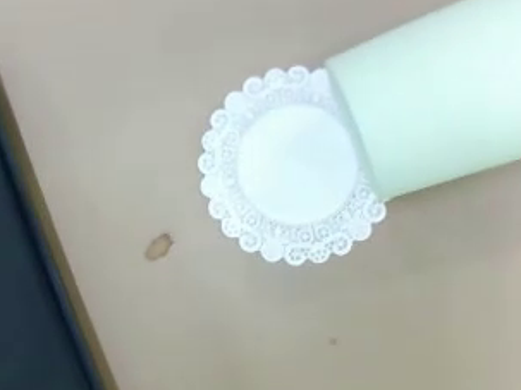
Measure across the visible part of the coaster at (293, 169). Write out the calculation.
Physical size ~ 9.4 cm
Edge pixels: (244, 87), (319, 262)
Size in the image = sqrt((319 - 244)**2 + (262 - 87)**2) = 190 px
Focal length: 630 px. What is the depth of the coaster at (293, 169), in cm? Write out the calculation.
Distance = focal length * physical size / size in the image = 630 * 9.4 / 190 = 31.2 cm
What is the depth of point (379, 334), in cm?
28.5
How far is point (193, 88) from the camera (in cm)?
31.0
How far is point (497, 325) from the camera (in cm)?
26.9
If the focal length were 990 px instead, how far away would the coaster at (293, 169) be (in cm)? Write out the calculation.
Distance = focal length * physical size / size in the image = 990 * 9.4 / 190 = 49.0 cm
